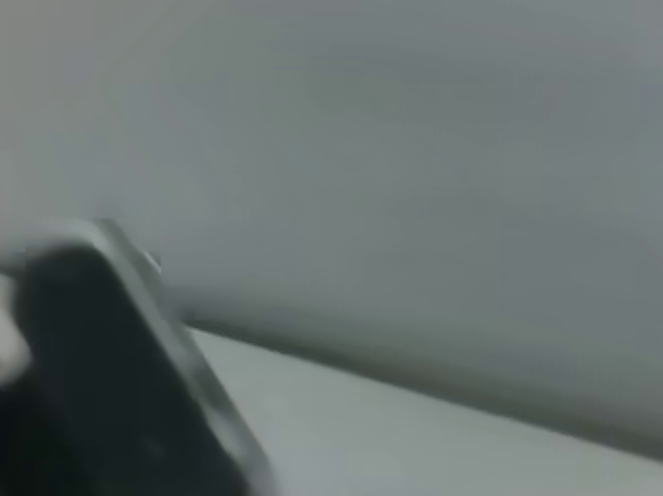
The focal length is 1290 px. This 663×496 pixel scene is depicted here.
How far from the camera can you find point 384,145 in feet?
2.080

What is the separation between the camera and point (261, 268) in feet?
2.624

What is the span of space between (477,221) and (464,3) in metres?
0.156

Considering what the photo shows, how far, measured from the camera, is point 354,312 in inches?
31.51

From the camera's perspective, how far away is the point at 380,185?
0.665 meters

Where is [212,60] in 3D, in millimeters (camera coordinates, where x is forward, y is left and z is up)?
(635, 58, 91)

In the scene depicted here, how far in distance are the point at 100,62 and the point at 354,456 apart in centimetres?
27.1

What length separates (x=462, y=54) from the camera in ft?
1.810

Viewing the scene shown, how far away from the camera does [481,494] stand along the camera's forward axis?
72.5 cm

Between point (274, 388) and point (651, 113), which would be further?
point (274, 388)

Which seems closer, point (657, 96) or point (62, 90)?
point (657, 96)

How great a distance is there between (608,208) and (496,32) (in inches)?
4.54

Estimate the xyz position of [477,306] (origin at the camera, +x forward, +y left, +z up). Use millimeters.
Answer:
(729, -83, -33)

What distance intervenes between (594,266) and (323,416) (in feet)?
0.719

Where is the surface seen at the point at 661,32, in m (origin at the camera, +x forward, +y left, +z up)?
(0.494, -0.125, 0.081)

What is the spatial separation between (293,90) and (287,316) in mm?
247

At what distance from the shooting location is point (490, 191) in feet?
2.066

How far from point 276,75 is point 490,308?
0.194m

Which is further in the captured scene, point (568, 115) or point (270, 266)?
point (270, 266)

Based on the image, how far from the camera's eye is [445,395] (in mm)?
835

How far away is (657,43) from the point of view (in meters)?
0.499
